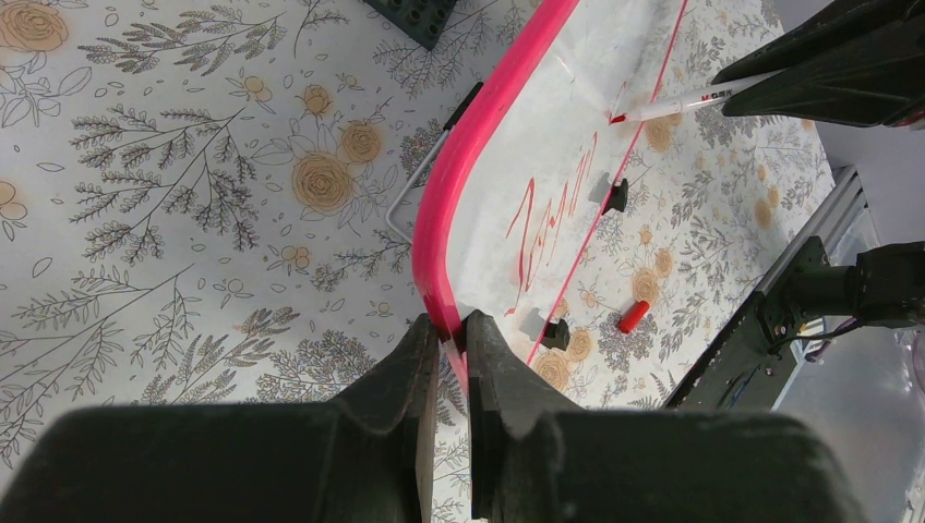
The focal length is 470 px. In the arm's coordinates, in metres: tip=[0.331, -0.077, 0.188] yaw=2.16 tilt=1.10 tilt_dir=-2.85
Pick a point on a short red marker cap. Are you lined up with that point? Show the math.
Short red marker cap: pixel (634, 316)
Going straight down, the gripper lands at: (321, 329)
Error right in the image ≈ 0.291 m
Error up in the image ≈ 0.015 m
Image right, in the arm's axes = (cos(yaw), sin(yaw)) = (cos(2.16), sin(2.16)) = (-0.556, 0.831)
Image up, in the arm's axes = (-sin(yaw), cos(yaw)) = (-0.831, -0.556)
Move = error right · image right + error up · image up = 0.291 · (-0.556, 0.831) + 0.015 · (-0.831, -0.556) = (-0.174, 0.233) m
Target = tip + move = (0.331, -0.077) + (-0.174, 0.233) = (0.157, 0.156) m
Distance to move = √((-0.174)² + 0.233²) = 0.291 m
Lined up (within 0.02 m)? 0.291 ≥ 0.02, so no
